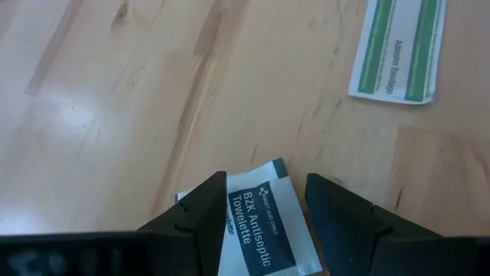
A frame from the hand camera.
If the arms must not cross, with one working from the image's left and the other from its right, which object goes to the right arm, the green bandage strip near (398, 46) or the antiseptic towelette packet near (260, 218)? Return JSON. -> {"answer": "the green bandage strip"}
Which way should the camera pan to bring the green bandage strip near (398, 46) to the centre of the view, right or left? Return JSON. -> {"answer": "right"}
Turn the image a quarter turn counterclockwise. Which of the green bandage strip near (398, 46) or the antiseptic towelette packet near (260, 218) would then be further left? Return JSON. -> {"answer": "the green bandage strip"}
